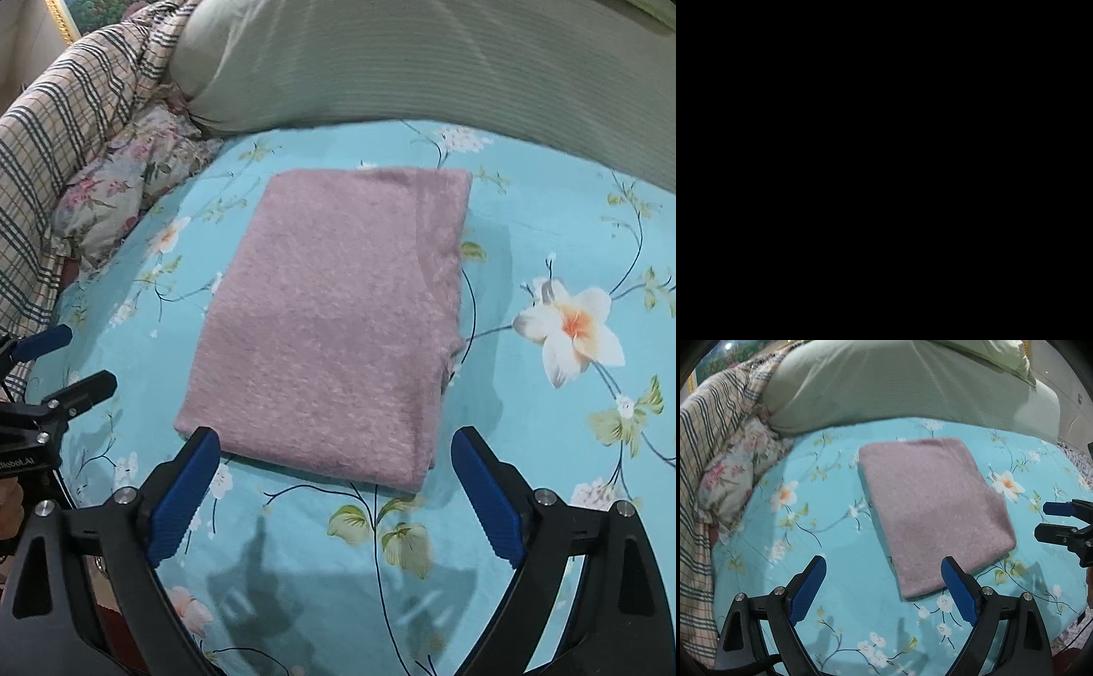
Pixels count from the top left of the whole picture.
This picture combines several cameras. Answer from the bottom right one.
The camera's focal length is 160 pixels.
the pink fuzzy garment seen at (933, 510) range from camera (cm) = 24.4
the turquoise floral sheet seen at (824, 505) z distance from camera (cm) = 32.2
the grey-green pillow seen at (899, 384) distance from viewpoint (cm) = 36.1
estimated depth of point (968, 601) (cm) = 6.6
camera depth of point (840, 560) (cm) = 25.3
